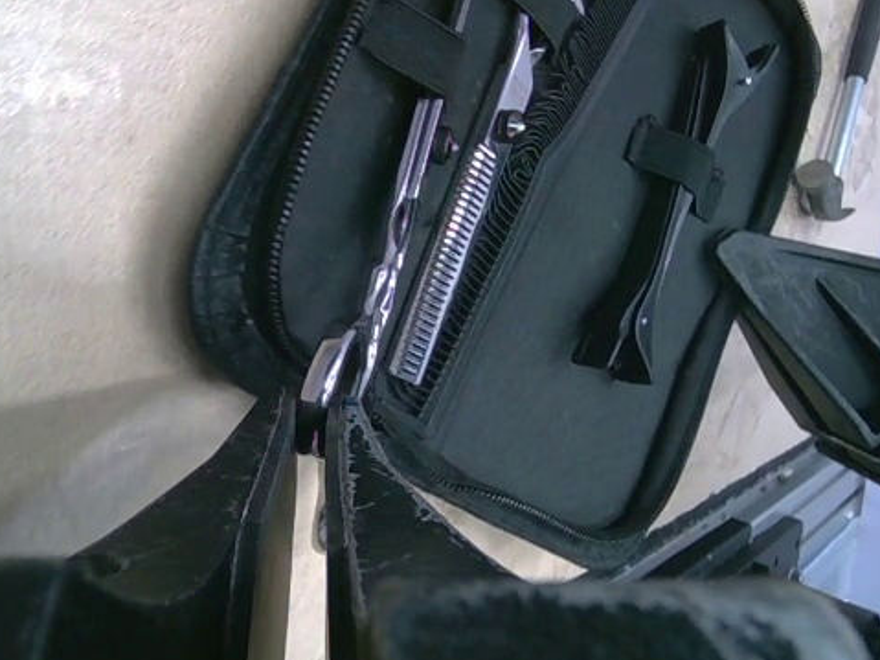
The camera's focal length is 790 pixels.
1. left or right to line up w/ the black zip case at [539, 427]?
Right
